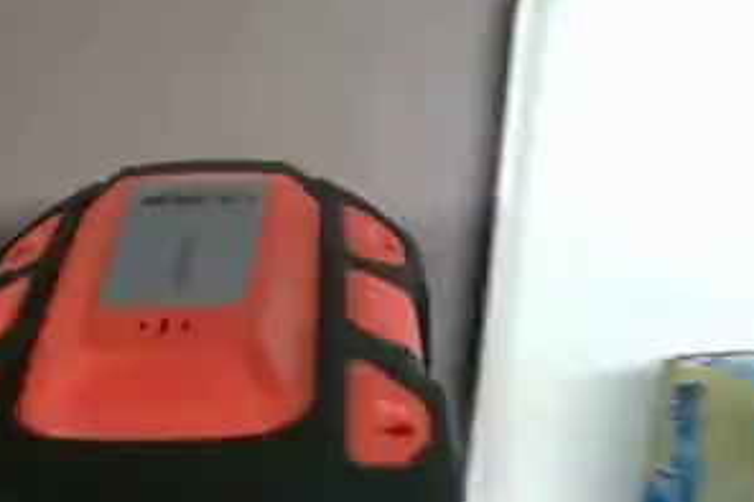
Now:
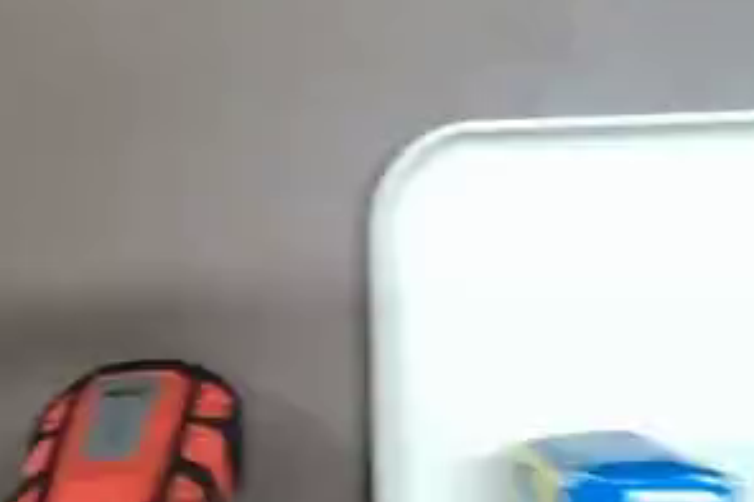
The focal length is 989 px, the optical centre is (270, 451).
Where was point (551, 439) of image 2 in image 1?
[725, 355]
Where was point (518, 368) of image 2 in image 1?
[690, 251]
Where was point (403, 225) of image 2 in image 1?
[554, 28]
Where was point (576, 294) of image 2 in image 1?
out of view
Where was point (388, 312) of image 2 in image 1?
[516, 154]
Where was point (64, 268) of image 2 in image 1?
[60, 53]
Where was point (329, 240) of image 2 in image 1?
[444, 43]
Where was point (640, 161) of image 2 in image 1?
out of view
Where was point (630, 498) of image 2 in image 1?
out of view
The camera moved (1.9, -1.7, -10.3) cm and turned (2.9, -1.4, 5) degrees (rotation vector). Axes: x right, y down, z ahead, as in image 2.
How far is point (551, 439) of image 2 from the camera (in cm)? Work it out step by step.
Same point in image 1: (725, 355)
Lens distortion: small
With the camera's turn undone = (725, 355) rotated by (-2.9, 1.4, -5) degrees = (744, 364)
Shift in x = 744 - 551 = 193 px
Pixels from centre = 744 - 270 = 474 px
Depth = (focal length * move right - pixels from centre * move ahead) / shift = (989 * 1.9 - 474 * (-10.3)) / 193 = (1879.1 - (-4882.2)) / 193 = 6761.3 / 193 = 35.0 cm
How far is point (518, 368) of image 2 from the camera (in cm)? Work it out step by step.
Same point in image 1: (690, 251)
Lens distortion: small
With the camera's turn undone = (690, 251) rotated by (-2.9, 1.4, -5) degrees = (698, 264)
Shift in x = 698 - 518 = 180 px
Pixels from centre = 698 - 270 = 428 px
Depth = (focal length * move right - pixels from centre * move ahead) / shift = (989 * 1.9 - 428 * (-10.3)) / 180 = (1879.1 - (-4408.4)) / 180 = 6287.5 / 180 = 34.9 cm
